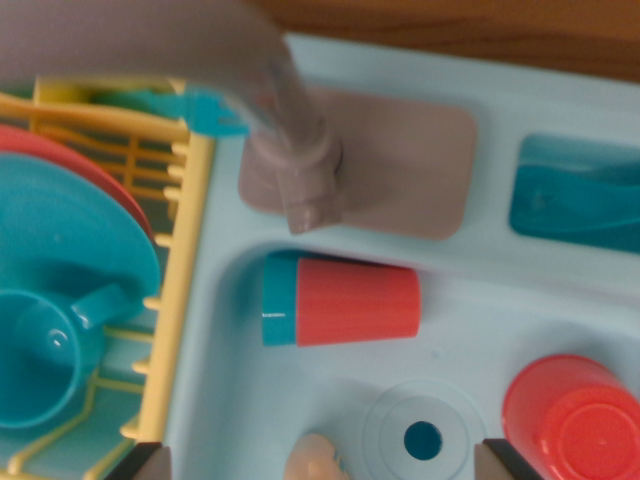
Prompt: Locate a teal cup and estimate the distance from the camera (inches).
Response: 45,355, 11.8 in

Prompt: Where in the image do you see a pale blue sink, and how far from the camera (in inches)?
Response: 230,400, 11.3 in

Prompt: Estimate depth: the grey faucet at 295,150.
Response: 7.0 in

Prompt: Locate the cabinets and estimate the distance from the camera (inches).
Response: no cabinets visible

